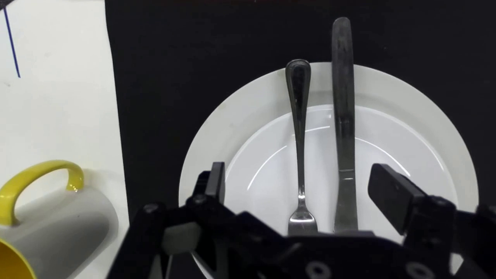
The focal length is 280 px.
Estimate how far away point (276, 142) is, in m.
0.244
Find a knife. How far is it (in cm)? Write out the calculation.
Position in the image: (344, 128)
Opposite edges: (334, 125), (354, 125)
Size in pixels = 354 − 334 = 20 px
Physical size ≈ 1.5 cm
Distance from the camera = focal length × physical size / size in pixels = 280 × 1.5 / 20 = 21.0 cm
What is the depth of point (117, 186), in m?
0.296
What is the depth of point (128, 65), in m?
0.265
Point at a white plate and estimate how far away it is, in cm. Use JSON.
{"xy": [240, 112], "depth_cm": 23.8}
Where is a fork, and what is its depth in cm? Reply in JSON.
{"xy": [300, 155], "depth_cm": 23.8}
